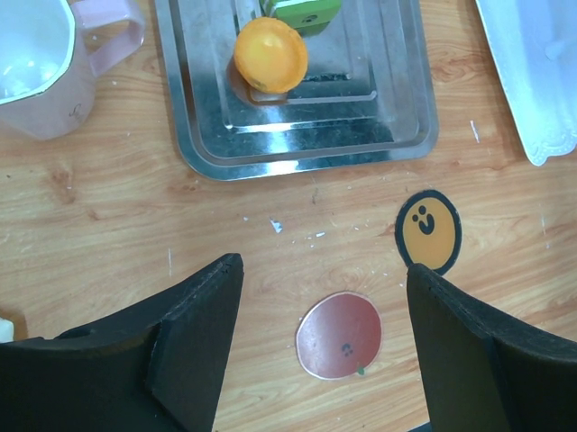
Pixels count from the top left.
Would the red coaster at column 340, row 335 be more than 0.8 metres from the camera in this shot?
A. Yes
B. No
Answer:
B
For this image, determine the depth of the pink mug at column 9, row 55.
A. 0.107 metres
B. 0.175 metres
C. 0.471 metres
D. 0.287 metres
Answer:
D
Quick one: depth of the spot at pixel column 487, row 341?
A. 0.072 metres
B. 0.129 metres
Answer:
A
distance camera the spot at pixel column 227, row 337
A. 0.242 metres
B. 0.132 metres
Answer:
B
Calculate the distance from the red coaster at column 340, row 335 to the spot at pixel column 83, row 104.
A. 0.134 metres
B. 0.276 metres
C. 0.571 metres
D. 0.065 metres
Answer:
B
